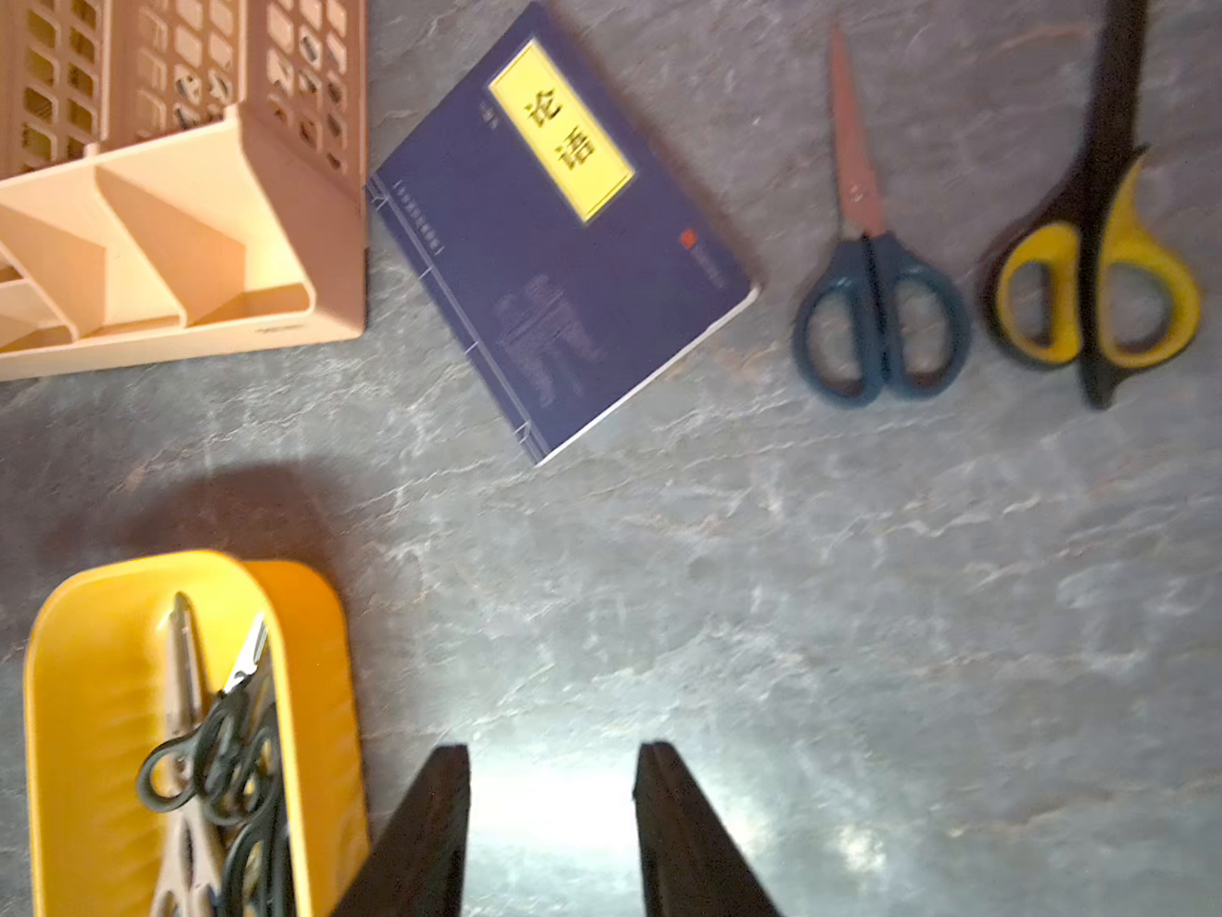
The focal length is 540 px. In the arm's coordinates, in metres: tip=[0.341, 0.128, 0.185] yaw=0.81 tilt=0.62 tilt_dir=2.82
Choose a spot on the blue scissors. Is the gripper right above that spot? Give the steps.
Blue scissors: pixel (877, 265)
Going straight down, the gripper lands at: (653, 618)
Offset right in the image ≈ 0.098 m
Offset up in the image ≈ 0.148 m
Image right, in the arm's axes = (cos(yaw), sin(yaw)) = (cos(0.81), sin(0.81)) = (0.689, 0.724)
Image up, in the arm's axes = (-sin(yaw), cos(yaw)) = (-0.724, 0.689)
Move = offset right × image right + offset up × image up = 0.098 × (0.689, 0.724) + 0.148 × (-0.724, 0.689) = (-0.040, 0.173) m
New position = tip + move = (0.341, 0.128) + (-0.040, 0.173) = (0.301, 0.301) m
Distance to move = √((-0.040)² + 0.173²) = 0.178 m
Lined up (within 0.02 m)? 0.178 ≥ 0.02, so no
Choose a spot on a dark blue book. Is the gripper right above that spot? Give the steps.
Dark blue book: pixel (579, 271)
Going straight down, the gripper lands at: (653, 618)
Offset right in the image ≈ -0.033 m
Offset up in the image ≈ 0.159 m
Image right, in the arm's axes = (cos(yaw), sin(yaw)) = (cos(0.81), sin(0.81)) = (0.689, 0.724)
Image up, in the arm's axes = (-sin(yaw), cos(yaw)) = (-0.724, 0.689)
Move = offset right × image right + offset up × image up = -0.033 × (0.689, 0.724) + 0.159 × (-0.724, 0.689) = (-0.138, 0.086) m
New position = tip + move = (0.341, 0.128) + (-0.138, 0.086) = (0.203, 0.214) m
Distance to move = √((-0.138)² + 0.086²) = 0.163 m
Lined up (within 0.02 m)? 0.163 ≥ 0.02, so no
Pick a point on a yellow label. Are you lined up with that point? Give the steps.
Yellow label: pixel (579, 154)
Going straight down, the gripper lands at: (653, 618)
Offset right in the image ≈ -0.033 m
Offset up in the image ≈ 0.214 m
Image right, in the arm's axes = (cos(yaw), sin(yaw)) = (cos(0.81), sin(0.81)) = (0.689, 0.724)
Image up, in the arm's axes = (-sin(yaw), cos(yaw)) = (-0.724, 0.689)
Move = offset right × image right + offset up × image up = -0.033 × (0.689, 0.724) + 0.214 × (-0.724, 0.689) = (-0.178, 0.124) m
New position = tip + move = (0.341, 0.128) + (-0.178, 0.124) = (0.163, 0.252) m
Distance to move = √((-0.178)² + 0.124²) = 0.217 m
Lined up (within 0.02 m)? 0.217 ≥ 0.02, so no
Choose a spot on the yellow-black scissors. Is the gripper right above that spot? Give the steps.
Yellow-black scissors: pixel (1084, 234)
Going straight down, the gripper lands at: (653, 618)
Offset right in the image ≈ 0.175 m
Offset up in the image ≈ 0.151 m
Image right, in the arm's axes = (cos(yaw), sin(yaw)) = (cos(0.81), sin(0.81)) = (0.689, 0.724)
Image up, in the arm's axes = (-sin(yaw), cos(yaw)) = (-0.724, 0.689)
Move = offset right × image right + offset up × image up = 0.175 × (0.689, 0.724) + 0.151 × (-0.724, 0.689) = (0.011, 0.231) m
New position = tip + move = (0.341, 0.128) + (0.011, 0.231) = (0.352, 0.359) m
Distance to move = √(0.011² + 0.231²) = 0.231 m
Lined up (within 0.02 m)? 0.231 ≥ 0.02, so no
